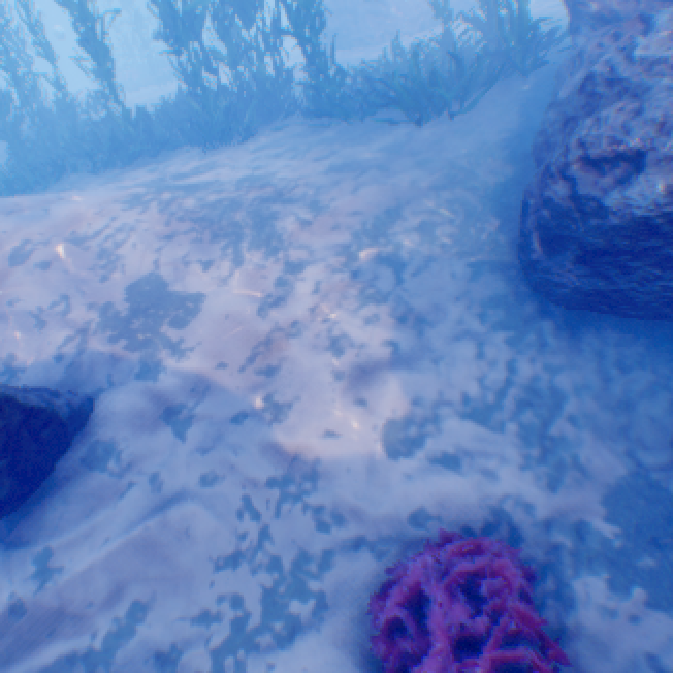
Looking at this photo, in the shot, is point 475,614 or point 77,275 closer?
point 475,614

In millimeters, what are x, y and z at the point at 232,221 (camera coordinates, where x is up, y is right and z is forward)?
(1580, -1456, 8816)

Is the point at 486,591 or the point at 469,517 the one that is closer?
the point at 486,591

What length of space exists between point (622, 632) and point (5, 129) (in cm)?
1593

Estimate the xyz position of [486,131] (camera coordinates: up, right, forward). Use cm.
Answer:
(298, 208, 976)

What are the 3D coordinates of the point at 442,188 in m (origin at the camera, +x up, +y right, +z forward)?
(1.95, 1.33, 8.82)

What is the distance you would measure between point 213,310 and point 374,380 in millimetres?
2147

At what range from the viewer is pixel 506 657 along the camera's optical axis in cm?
494

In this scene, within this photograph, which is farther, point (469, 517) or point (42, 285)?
point (42, 285)

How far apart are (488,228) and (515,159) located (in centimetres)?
140

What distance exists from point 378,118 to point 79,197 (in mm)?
5387

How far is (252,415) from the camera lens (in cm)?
666

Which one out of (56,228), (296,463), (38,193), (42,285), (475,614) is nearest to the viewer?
(475,614)

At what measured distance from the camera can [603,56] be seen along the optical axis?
737cm

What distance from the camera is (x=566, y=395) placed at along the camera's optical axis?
22.0 ft

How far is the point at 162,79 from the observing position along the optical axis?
31.2 m

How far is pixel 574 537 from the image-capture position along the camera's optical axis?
584cm

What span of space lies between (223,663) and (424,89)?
8319mm

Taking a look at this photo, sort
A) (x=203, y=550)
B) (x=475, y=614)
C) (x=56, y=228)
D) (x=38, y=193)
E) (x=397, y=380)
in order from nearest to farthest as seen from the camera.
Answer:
(x=475, y=614) → (x=203, y=550) → (x=397, y=380) → (x=56, y=228) → (x=38, y=193)

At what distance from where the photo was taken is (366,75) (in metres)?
13.7

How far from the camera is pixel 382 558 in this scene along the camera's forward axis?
5764 millimetres

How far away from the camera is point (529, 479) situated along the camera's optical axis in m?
6.23

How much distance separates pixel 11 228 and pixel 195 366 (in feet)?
12.9
